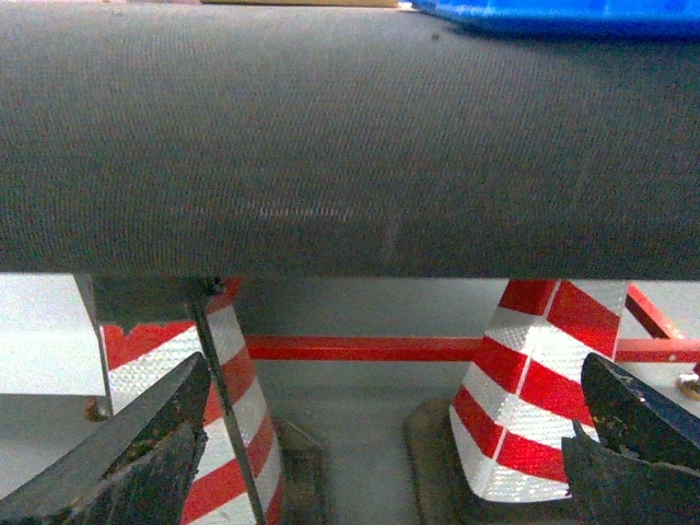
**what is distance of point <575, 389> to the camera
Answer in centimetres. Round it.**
around 63cm

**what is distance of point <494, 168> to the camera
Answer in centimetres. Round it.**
around 13cm

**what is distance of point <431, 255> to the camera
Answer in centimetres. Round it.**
around 14cm

